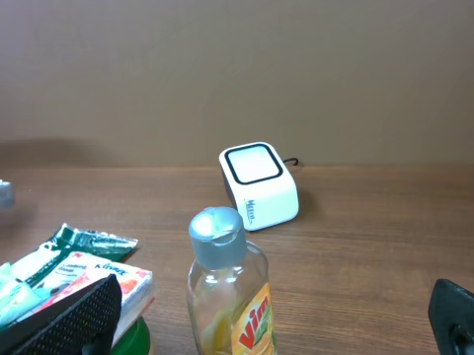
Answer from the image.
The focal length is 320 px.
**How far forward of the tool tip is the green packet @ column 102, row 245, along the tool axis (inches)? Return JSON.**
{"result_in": 11.1}

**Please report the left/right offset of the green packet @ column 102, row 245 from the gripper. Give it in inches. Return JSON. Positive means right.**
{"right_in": -9.3}

